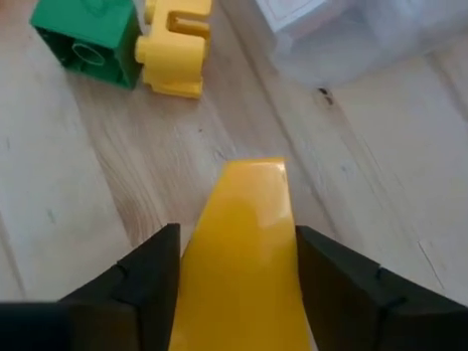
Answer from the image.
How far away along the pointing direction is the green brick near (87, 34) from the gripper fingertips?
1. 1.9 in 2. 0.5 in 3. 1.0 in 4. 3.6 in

3. 1.0 in

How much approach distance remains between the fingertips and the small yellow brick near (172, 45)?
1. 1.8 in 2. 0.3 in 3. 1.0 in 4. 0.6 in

3. 1.0 in

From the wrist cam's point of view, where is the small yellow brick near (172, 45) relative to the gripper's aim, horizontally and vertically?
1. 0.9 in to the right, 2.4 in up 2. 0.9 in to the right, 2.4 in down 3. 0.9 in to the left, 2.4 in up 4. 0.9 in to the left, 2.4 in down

3. 0.9 in to the left, 2.4 in up

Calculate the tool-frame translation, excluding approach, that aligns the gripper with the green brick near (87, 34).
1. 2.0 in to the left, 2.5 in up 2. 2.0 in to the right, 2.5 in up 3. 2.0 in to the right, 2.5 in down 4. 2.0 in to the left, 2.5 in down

1. 2.0 in to the left, 2.5 in up

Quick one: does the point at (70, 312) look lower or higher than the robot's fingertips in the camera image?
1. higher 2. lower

2. lower

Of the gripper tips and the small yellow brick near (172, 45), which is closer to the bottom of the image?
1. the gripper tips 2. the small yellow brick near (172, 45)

1. the gripper tips

